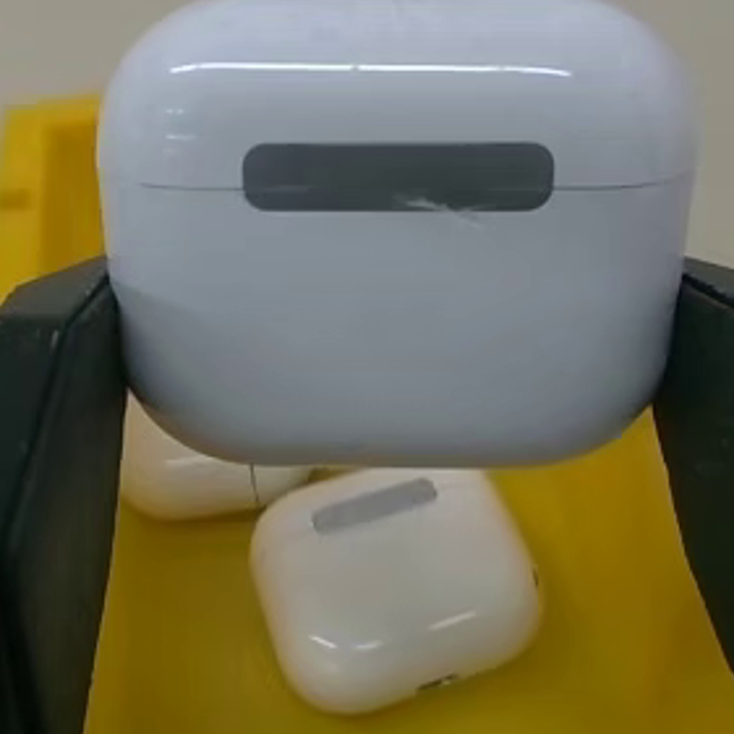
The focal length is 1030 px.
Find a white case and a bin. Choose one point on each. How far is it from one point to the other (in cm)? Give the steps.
White case: at (395, 210), depth ~ 8.2 cm
Bin: at (724, 531), depth ~ 8.0 cm
Offset in the image plane ~ 3.6 cm
Depth offset = 8.2 - 8.0 = 0.2 cm
Total distance = sqrt(offset in the image plane**2 + depth offset**2) = sqrt(3.6**2 + 0.2**2) = 3.6 cm
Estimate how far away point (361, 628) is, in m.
0.18
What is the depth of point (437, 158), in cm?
8.1
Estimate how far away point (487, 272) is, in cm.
8.3
